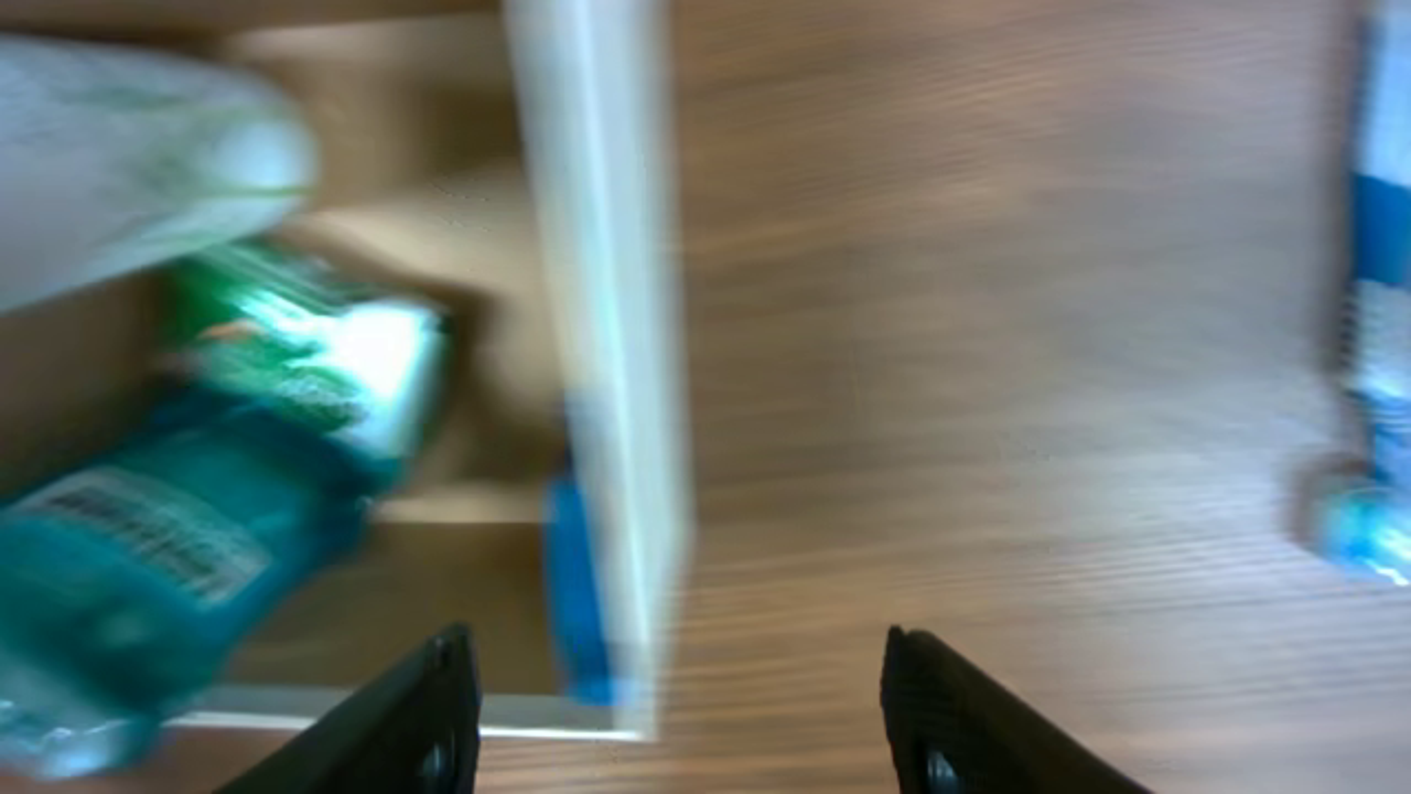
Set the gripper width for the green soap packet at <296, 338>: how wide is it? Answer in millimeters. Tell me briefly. 51 mm or so.
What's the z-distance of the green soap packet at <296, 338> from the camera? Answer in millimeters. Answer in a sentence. That's 236 mm.
